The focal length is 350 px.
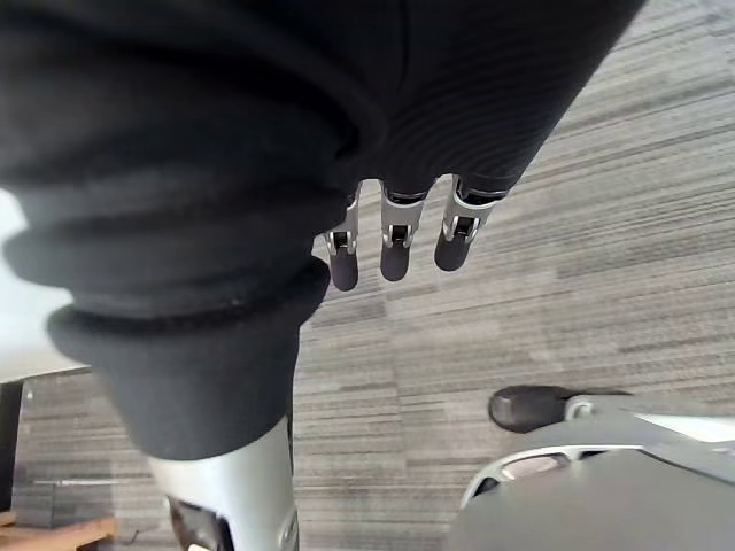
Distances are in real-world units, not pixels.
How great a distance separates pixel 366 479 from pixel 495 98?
0.596 meters

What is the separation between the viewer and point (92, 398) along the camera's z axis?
759 millimetres

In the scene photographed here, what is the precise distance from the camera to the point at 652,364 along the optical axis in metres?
0.450

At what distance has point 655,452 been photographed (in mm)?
119

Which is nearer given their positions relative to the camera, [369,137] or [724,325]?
[369,137]

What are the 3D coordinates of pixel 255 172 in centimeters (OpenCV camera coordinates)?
(-1.4, -1.5, 4.5)

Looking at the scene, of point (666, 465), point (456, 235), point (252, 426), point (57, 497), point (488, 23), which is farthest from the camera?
point (57, 497)

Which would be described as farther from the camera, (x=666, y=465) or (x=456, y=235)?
(x=456, y=235)

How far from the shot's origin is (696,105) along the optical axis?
455 mm

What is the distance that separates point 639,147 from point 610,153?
3.5cm

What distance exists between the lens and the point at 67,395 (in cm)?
79.9

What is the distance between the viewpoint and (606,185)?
485 mm

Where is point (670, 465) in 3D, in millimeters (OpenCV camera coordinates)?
(87, 49, 95)

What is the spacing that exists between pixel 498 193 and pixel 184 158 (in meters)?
0.100

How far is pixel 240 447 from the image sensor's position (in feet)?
0.208

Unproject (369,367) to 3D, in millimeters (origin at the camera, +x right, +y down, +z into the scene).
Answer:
(17, 129, 572)

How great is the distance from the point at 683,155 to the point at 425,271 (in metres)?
0.375

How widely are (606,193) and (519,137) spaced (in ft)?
1.746

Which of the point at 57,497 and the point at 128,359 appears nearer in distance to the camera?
the point at 128,359

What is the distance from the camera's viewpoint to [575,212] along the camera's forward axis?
496 mm

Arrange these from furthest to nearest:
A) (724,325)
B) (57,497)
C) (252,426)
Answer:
(57,497) > (724,325) > (252,426)

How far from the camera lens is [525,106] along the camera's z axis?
2.32 inches

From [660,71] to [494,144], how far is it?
629 mm
